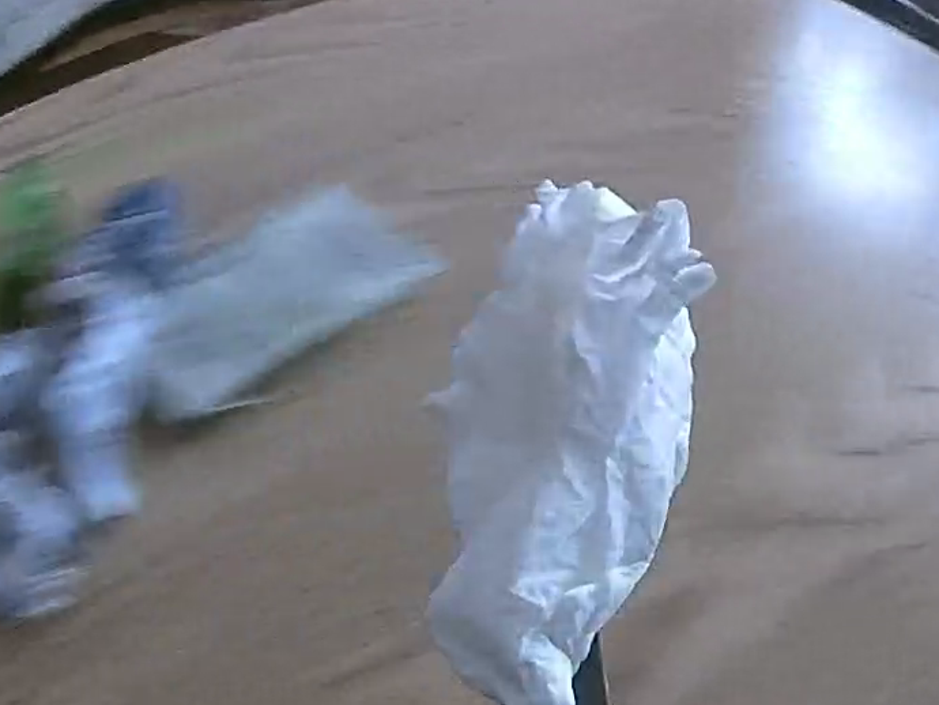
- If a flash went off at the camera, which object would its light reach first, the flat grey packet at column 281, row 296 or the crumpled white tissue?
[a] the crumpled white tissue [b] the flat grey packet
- [a]
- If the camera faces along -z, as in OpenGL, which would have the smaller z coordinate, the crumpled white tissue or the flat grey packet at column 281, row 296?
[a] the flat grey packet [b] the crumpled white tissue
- [a]
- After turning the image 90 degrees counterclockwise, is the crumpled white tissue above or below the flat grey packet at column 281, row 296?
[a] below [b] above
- [b]
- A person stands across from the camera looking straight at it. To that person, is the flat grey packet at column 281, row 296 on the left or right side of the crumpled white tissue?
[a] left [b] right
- [b]
